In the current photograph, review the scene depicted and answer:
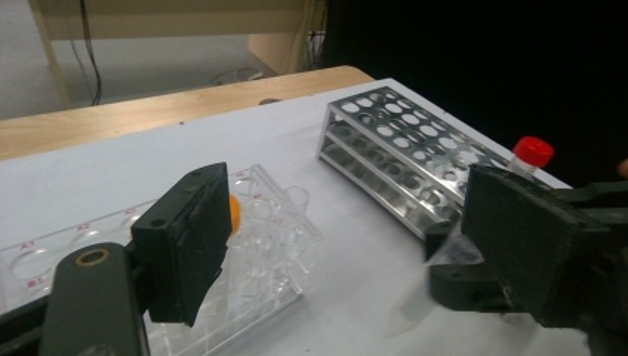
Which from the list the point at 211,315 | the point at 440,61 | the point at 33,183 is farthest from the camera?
the point at 440,61

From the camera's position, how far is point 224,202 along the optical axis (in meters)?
0.086

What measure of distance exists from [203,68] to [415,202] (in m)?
1.950

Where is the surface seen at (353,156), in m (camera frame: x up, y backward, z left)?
(0.022, -0.333, -0.040)

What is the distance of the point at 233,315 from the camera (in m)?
0.212

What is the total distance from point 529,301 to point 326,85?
0.538 meters

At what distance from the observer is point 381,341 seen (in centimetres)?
23.3

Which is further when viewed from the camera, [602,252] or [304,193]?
[304,193]

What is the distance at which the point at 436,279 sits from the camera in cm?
13.4

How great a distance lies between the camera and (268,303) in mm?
234

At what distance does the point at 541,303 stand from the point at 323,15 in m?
1.877

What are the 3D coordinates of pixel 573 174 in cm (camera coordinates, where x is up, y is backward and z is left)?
(1.1, -88.4, -72.1)

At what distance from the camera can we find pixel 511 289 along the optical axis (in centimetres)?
7.9

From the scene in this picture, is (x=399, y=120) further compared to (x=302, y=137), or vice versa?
(x=302, y=137)

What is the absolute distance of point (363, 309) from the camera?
250 mm

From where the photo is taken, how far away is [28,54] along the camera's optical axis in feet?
5.667

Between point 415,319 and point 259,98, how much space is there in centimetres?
37.6
